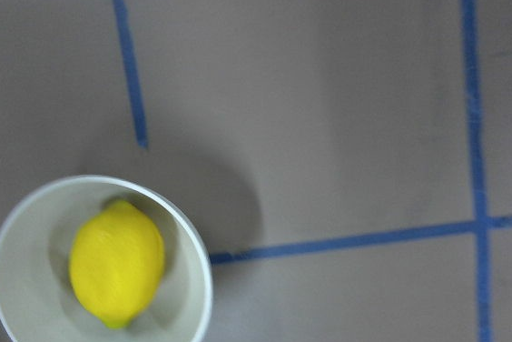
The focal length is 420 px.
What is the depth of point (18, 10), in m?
0.332
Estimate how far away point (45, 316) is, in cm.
33.4
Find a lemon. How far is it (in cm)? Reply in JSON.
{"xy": [117, 256], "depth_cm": 30.6}
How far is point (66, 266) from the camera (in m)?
0.355
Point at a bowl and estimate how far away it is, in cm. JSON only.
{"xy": [61, 337], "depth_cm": 32.3}
